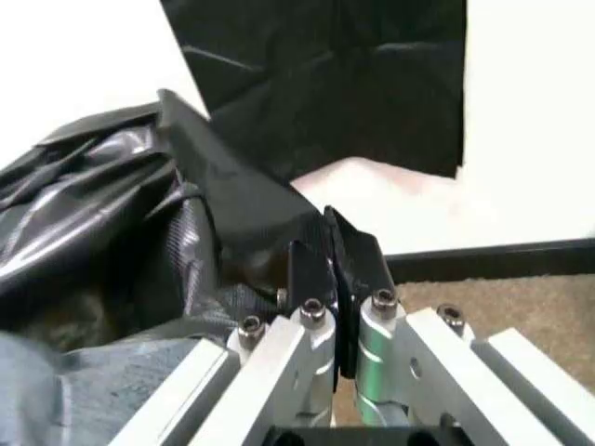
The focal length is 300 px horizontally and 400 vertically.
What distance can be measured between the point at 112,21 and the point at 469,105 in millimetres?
468

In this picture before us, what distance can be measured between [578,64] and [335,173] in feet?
0.94

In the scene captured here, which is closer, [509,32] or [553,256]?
[509,32]

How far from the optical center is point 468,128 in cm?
37.7

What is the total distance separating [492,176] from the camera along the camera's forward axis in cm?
40.3

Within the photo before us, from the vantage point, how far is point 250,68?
0.35 metres

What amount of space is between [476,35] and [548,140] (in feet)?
0.47

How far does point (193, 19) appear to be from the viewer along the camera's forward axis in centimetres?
32.3

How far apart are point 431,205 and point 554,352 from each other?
213mm

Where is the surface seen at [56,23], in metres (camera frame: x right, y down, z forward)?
(-0.334, -0.213, 0.420)

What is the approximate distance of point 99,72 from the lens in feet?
1.47

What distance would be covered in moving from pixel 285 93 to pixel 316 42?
58mm

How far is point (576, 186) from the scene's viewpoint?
386 mm

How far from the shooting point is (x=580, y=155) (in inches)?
14.39

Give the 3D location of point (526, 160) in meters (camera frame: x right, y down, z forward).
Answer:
(0.299, -0.063, 0.382)

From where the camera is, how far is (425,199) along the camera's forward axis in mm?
445

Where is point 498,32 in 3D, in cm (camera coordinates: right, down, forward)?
(21.8, -15.4, 31.6)

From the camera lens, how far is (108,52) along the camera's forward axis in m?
0.43

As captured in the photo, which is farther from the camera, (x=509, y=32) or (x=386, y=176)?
(x=386, y=176)

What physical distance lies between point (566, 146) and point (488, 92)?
0.12 metres
